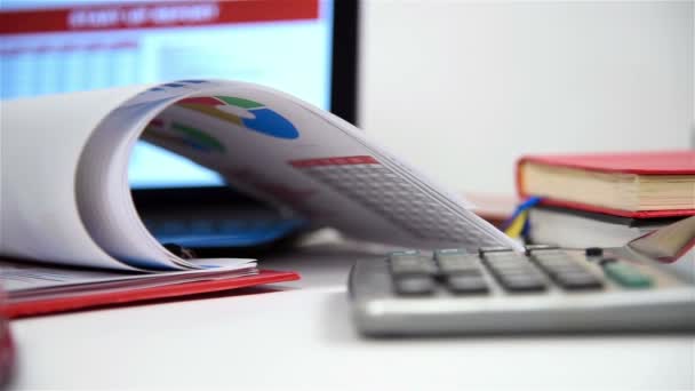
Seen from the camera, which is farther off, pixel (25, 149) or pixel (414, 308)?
Pixel (25, 149) is the farther one.

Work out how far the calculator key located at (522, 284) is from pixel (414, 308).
Close to 3.4 centimeters.

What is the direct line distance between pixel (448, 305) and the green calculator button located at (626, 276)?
About 5.5 centimeters.

